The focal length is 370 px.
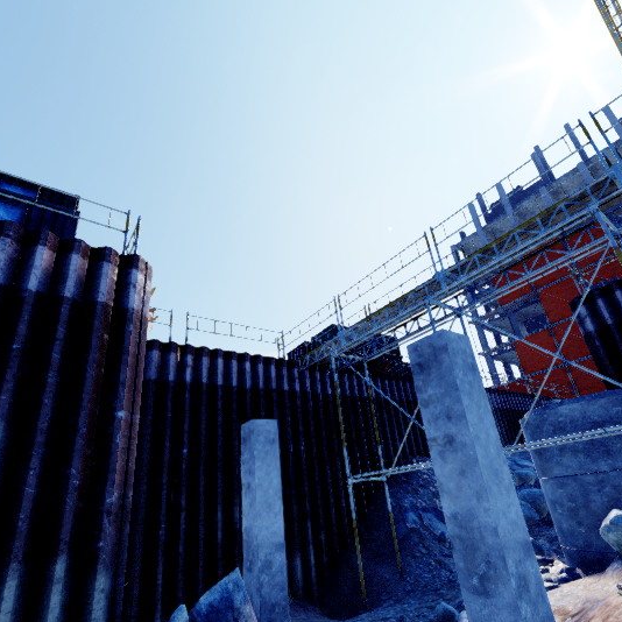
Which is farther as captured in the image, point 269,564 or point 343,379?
point 343,379

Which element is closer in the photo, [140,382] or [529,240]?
[140,382]

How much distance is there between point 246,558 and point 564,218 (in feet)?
32.2

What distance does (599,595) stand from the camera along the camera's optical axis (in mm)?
5086

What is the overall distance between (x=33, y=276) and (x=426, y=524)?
1303 cm

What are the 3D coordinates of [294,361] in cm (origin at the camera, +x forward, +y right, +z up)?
(1416, -59, -196)

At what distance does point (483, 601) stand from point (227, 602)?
127 inches

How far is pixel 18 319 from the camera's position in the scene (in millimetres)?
6164

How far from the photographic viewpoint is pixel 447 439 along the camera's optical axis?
4.24 m

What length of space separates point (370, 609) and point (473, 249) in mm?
49096

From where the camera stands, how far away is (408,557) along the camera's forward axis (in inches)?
434

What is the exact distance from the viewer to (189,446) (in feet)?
35.1

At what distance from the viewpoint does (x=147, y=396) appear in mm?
10617

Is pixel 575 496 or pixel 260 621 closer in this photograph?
pixel 260 621

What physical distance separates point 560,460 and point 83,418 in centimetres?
983

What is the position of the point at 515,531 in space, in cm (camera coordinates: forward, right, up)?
(375, 218, -235)

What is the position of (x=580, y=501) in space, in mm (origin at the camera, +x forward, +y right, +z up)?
(7738, 5961, -4208)

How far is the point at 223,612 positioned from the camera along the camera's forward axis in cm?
470

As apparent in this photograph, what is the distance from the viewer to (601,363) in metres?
10.8

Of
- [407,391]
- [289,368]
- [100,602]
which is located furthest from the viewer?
[407,391]

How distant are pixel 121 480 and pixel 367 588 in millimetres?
8536

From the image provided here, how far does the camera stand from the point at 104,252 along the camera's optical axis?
748 centimetres

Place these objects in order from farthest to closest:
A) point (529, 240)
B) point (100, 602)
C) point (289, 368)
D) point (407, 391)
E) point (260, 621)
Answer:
point (407, 391)
point (289, 368)
point (529, 240)
point (260, 621)
point (100, 602)
